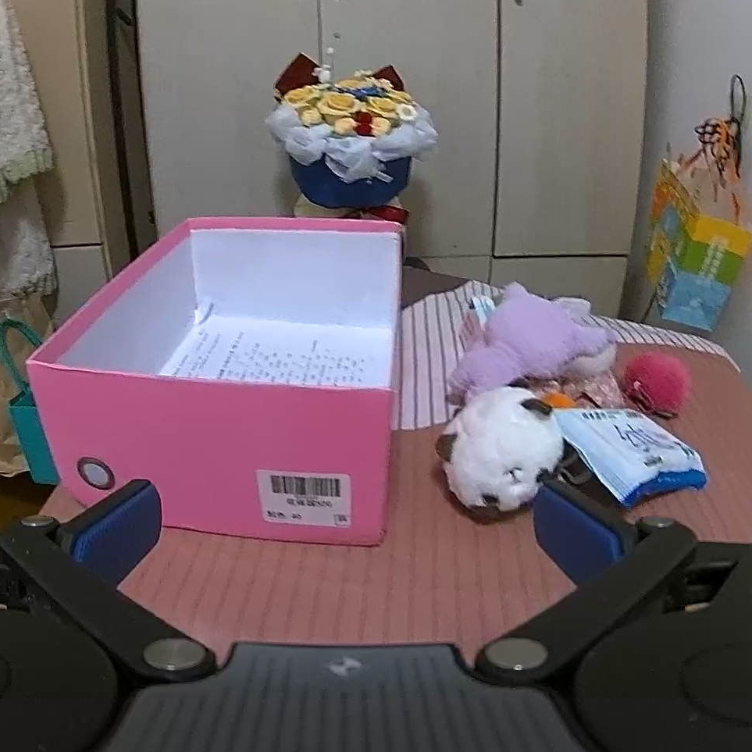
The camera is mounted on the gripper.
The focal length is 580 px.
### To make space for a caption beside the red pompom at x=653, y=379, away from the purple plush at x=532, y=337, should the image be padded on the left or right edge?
right

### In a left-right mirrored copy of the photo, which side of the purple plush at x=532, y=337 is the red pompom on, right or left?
left

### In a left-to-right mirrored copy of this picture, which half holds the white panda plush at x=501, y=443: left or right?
left

